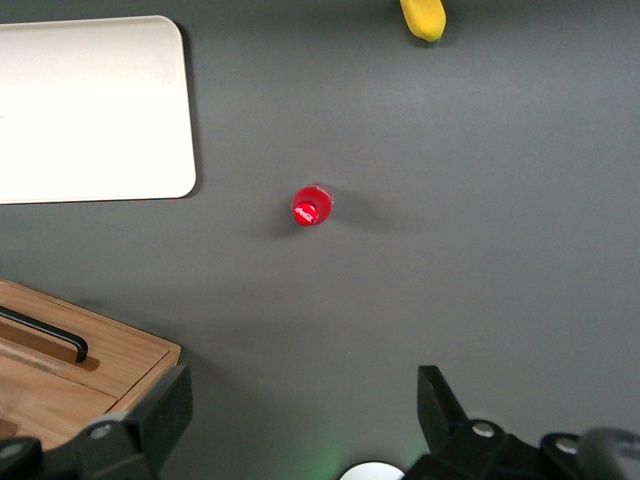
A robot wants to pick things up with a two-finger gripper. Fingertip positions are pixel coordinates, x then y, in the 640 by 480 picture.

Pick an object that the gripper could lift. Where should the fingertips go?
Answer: [[281, 221], [336, 196]]

